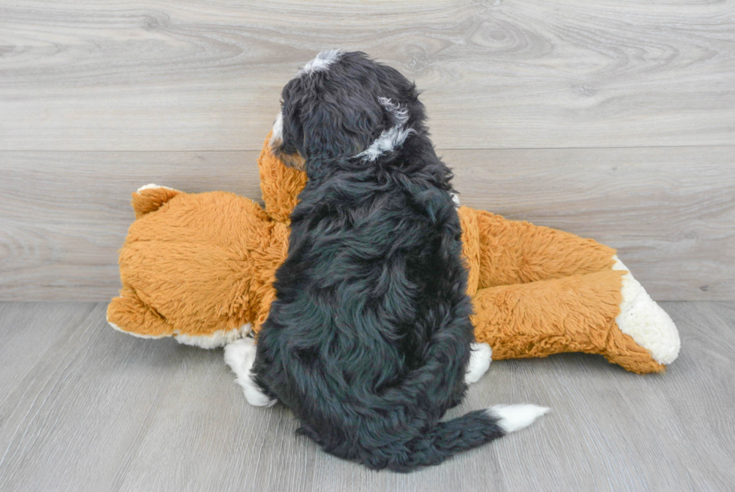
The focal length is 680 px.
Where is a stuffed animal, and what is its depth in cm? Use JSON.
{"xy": [503, 256], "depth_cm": 70.7}
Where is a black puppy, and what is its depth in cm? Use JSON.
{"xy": [370, 279], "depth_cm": 53.1}
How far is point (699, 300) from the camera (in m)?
0.80
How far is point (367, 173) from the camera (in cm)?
54.2
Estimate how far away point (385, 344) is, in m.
0.53
